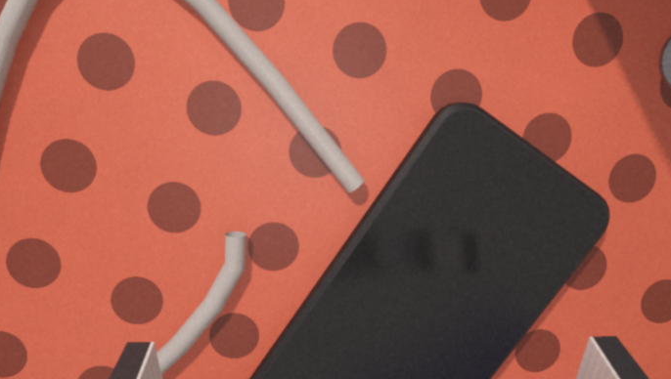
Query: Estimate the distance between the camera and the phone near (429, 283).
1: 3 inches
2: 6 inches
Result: 2
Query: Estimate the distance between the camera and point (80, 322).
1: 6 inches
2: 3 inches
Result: 1
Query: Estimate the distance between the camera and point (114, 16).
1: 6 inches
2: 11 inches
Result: 1
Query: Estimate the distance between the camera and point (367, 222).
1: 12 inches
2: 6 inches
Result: 2
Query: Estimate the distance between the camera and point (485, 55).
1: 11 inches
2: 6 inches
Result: 2
